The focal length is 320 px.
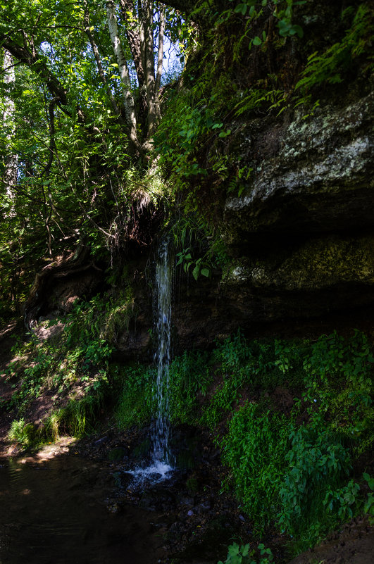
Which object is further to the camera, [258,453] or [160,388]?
[160,388]

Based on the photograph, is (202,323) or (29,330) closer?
(202,323)

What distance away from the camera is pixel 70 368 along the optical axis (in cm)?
710

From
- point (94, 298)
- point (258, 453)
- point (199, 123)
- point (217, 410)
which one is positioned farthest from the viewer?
point (94, 298)

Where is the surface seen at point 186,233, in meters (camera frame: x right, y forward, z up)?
(-0.01, 5.43, 0.82)

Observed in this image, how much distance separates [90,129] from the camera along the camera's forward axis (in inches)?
293

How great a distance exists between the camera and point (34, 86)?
8.09 metres

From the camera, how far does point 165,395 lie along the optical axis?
19.9ft

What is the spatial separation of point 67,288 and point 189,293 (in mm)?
3909

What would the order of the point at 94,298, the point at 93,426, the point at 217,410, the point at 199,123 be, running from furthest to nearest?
the point at 94,298
the point at 93,426
the point at 217,410
the point at 199,123

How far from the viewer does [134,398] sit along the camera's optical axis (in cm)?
646

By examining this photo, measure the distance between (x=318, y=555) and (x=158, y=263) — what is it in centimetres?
465

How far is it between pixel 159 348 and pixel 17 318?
520 centimetres

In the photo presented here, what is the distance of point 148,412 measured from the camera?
6148 mm

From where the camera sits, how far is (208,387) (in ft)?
18.6

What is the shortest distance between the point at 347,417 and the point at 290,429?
2.30 ft

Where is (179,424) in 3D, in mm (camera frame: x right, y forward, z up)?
(-123, 5645, -2484)

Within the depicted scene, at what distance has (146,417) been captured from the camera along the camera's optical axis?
6125 mm

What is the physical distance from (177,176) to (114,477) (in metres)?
4.57

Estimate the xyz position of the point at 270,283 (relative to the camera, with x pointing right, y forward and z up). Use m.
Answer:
(1.00, 3.90, -0.02)

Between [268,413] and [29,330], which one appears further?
[29,330]

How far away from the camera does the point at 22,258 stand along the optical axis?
928 cm

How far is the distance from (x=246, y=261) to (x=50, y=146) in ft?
16.4
